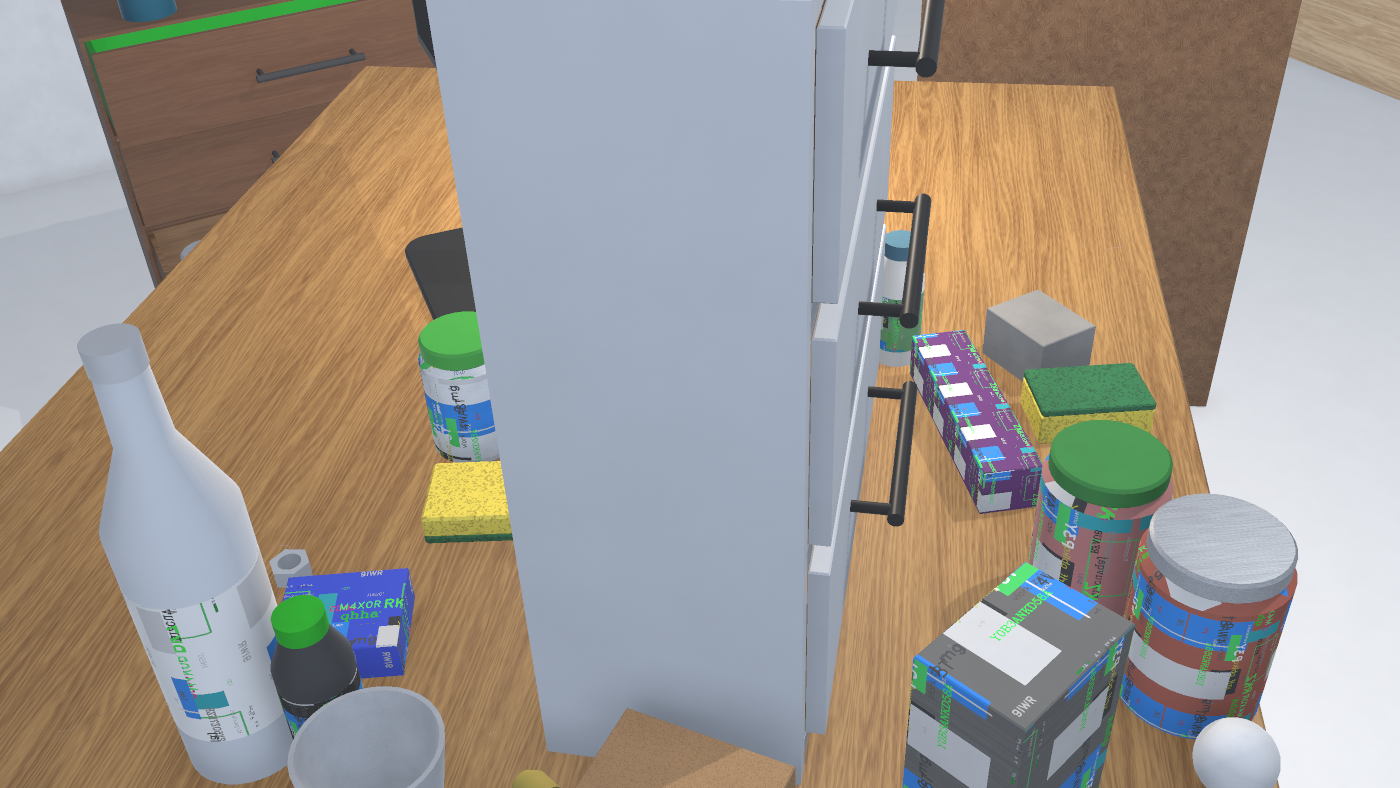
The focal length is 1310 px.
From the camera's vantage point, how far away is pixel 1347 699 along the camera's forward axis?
170.8 centimetres

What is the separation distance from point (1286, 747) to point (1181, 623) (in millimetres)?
1062

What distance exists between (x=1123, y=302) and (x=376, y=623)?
2.402ft

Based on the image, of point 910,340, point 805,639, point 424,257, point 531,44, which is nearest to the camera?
point 531,44

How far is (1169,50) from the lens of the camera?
1.88m

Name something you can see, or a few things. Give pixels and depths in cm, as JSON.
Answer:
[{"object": "sponge", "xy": [1085, 397], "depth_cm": 103.2}, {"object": "ball", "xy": [1236, 755], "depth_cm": 73.8}]

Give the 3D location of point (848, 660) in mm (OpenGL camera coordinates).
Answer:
(98, -176, -863)

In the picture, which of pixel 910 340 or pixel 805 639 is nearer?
pixel 805 639

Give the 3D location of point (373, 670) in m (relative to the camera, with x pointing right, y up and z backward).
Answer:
(-0.215, -0.182, -0.861)

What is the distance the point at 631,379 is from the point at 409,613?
35.6 cm

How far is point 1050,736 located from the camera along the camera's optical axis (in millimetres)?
654

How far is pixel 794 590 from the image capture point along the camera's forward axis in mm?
690

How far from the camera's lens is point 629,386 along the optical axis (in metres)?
0.63

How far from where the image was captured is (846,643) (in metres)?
0.88

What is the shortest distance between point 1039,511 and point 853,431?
14.2 cm

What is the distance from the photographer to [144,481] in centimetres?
68.1

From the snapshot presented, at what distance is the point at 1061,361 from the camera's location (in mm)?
1090

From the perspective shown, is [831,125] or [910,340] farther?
[910,340]
